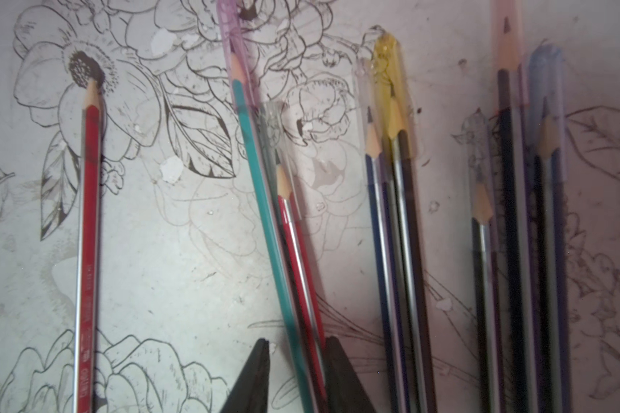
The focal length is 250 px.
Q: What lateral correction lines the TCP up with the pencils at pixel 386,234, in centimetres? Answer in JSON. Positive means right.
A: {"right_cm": 3.5}
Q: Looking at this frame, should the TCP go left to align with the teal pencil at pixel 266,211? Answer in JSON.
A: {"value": true}
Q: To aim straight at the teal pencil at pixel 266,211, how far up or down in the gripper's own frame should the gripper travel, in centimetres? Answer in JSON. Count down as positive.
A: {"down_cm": -4.3}
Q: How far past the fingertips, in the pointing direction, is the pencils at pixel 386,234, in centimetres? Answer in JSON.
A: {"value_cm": 2.1}
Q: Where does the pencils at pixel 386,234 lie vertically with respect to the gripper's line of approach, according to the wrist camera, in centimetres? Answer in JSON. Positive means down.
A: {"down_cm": -3.8}
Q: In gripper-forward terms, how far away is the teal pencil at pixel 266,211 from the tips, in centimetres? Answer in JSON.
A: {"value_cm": 3.0}
